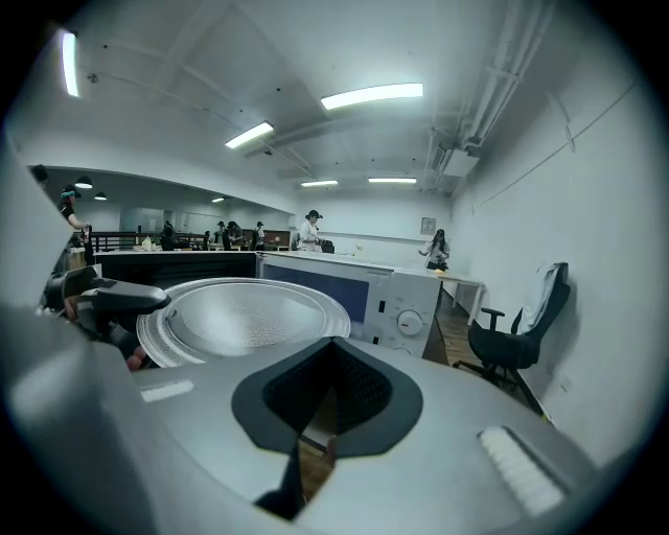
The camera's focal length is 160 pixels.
Let me know the depth of the spot at pixel (229, 212). Answer in a sentence.

The camera is separated from the spot at pixel (229, 212) by 4.44 m.

how far away is the spot at pixel (281, 390) from the camera in this shot
Answer in a sentence.

The distance between the lens and the spot at pixel (281, 390) is 0.06 m.

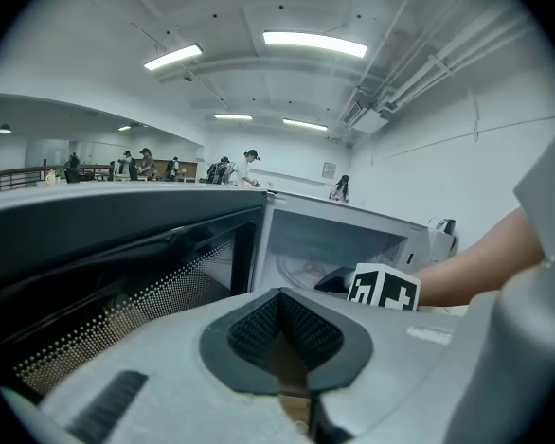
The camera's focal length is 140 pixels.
Let me know the depth of the spot at pixel (329, 111). Answer in a sentence.

The camera is separated from the spot at pixel (329, 111) by 3.23 m.

how far away is the spot at pixel (356, 155) from the camera in this shot
Answer in a sentence.

The distance between the lens and the spot at pixel (356, 155) is 4.13 m.

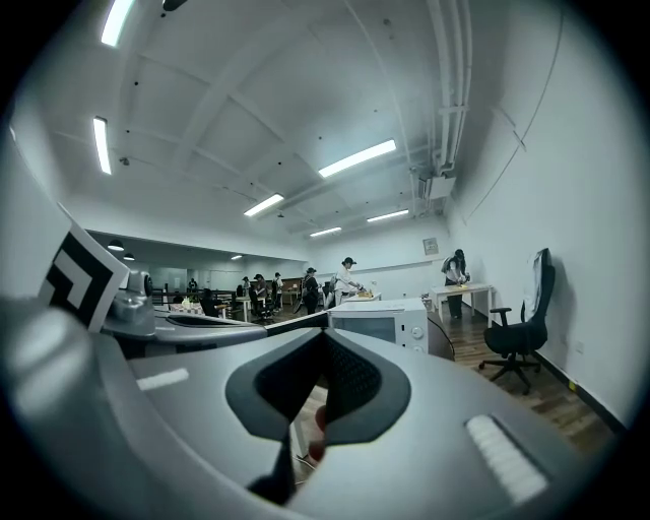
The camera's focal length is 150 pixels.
Let me know the depth of the spot at pixel (317, 200). Answer in a sentence.

The camera is separated from the spot at pixel (317, 200) by 4.38 m.

how far away is the spot at pixel (458, 272) from the camera in this shot
Answer in a sentence.

The distance between the lens and the spot at pixel (458, 272) is 2.62 m.

